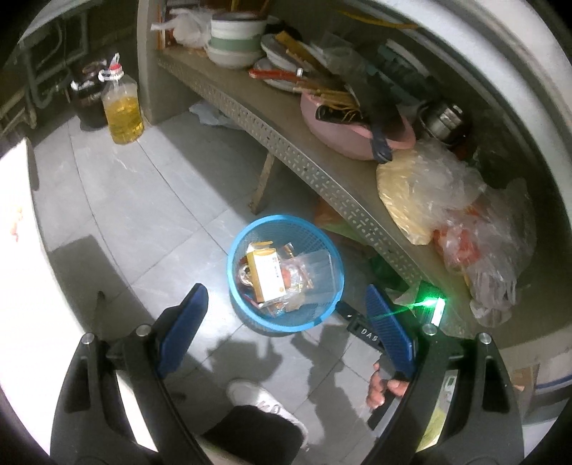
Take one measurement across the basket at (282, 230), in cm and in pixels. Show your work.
Real size ≈ 25.3 cm
Opposite edges: (275, 214), (295, 332)
Size in pixels = √((295 - 275)² + (332 - 214)²) = 120 px
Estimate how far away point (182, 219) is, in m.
0.643
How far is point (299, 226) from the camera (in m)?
0.507
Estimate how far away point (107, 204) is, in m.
0.574
